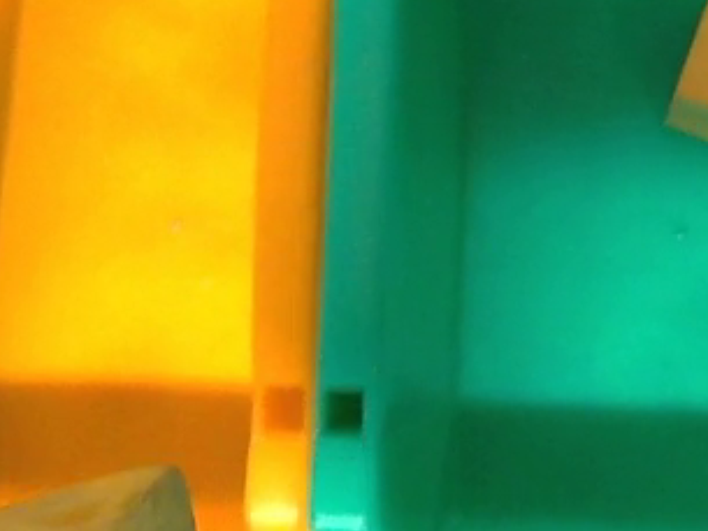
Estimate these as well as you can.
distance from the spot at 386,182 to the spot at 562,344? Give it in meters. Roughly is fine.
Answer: 0.08
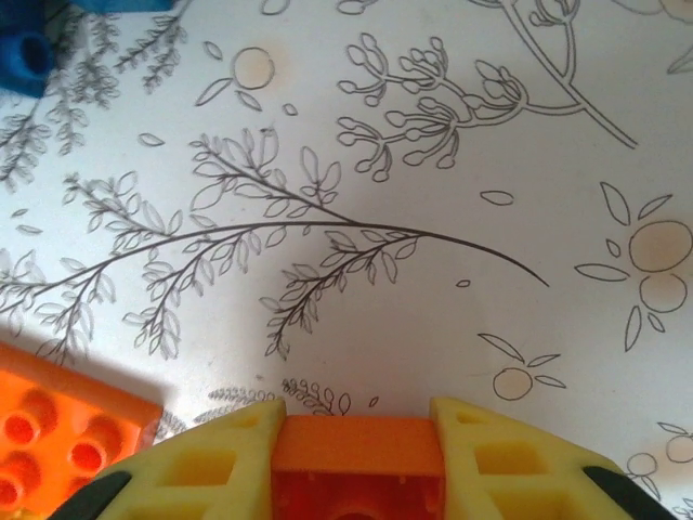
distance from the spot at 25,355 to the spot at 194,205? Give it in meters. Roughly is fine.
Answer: 0.06
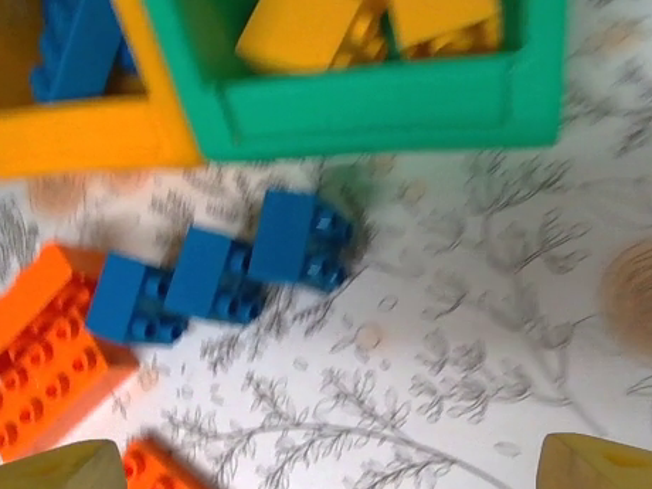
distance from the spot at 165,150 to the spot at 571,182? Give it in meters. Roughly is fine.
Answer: 0.14
